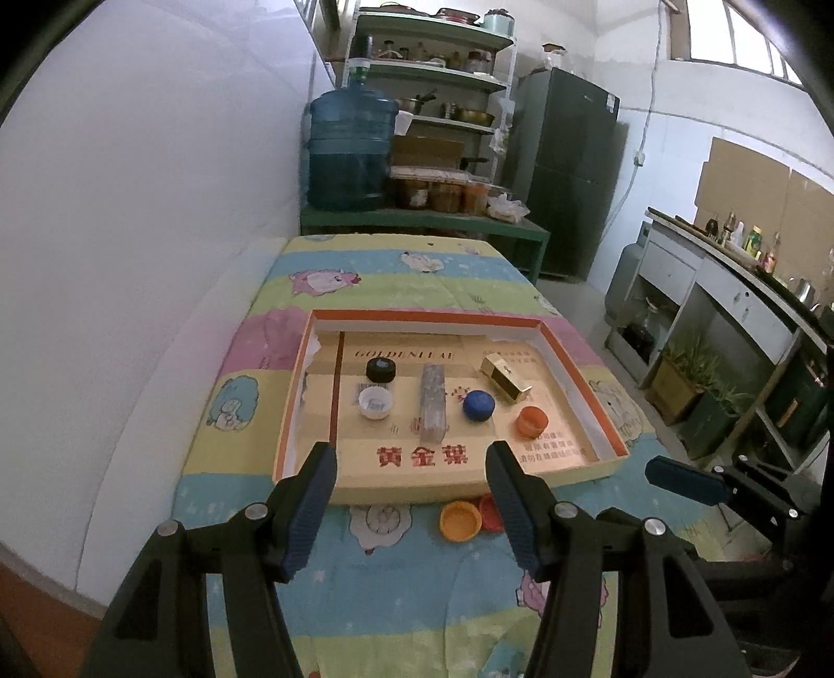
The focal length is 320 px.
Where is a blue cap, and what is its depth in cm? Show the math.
Position in the image: (479, 406)
Endpoints: (463, 400), (493, 410)
Size in the image = sqrt((493 - 463)**2 + (410 - 400)**2) = 32 px
True size ~ 3.0 cm
Distance = focal length * true size / size in the image = 320 * 3.0 / 32 = 30.0 cm
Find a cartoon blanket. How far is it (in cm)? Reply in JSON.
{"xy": [386, 598], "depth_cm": 16.7}
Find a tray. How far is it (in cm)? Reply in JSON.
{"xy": [386, 464], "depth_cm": 25.1}
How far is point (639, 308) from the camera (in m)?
1.268
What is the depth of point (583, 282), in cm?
217.4
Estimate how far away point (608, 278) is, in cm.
198.2
